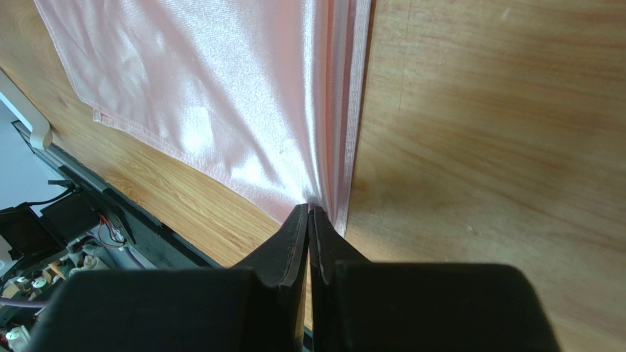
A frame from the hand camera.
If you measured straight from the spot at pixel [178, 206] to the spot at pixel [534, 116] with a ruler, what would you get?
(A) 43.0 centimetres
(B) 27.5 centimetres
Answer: (B)
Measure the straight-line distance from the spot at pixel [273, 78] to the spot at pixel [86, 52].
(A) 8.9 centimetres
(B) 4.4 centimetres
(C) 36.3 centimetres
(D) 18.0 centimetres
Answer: (D)
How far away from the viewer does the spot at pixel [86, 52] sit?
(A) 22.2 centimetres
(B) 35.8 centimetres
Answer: (A)
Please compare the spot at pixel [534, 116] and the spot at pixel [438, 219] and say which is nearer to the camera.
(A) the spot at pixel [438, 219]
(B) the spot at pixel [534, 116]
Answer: (B)
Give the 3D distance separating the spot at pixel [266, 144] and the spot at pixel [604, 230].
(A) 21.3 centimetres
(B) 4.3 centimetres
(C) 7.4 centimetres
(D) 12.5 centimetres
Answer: (D)
